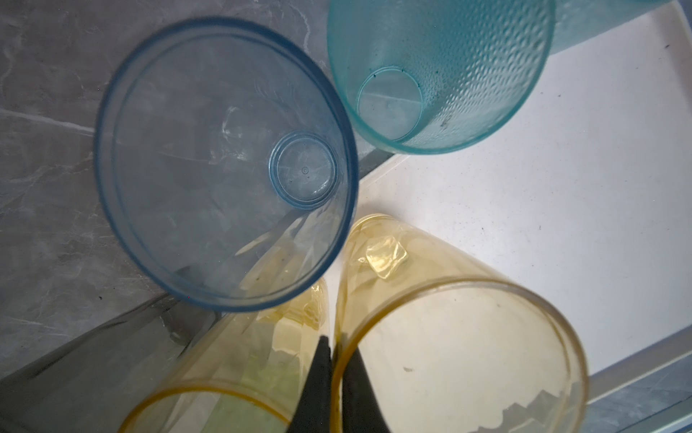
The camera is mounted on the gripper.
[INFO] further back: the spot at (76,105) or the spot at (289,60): The spot at (76,105)
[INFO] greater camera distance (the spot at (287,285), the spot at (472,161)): The spot at (472,161)
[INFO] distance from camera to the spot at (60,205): 233 mm
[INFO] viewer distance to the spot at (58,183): 229 mm
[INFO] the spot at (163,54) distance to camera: 72 mm
